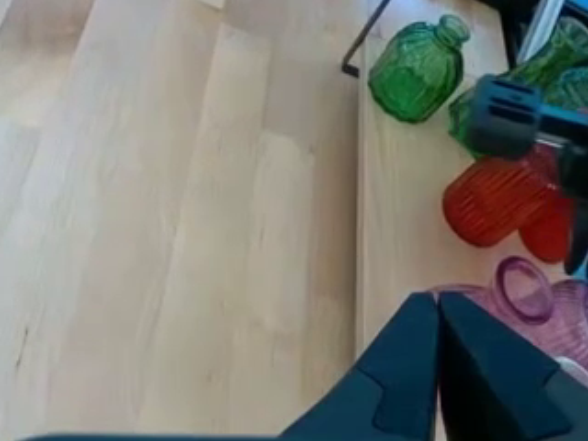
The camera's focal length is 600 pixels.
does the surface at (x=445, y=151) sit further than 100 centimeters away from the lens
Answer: nope
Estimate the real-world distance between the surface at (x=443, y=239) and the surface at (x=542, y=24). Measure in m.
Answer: 0.36 meters
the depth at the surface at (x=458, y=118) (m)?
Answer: 0.50 meters
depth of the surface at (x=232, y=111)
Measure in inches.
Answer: 19 inches
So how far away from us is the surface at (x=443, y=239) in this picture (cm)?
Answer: 44 centimeters
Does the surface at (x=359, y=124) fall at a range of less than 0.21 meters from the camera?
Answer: nope
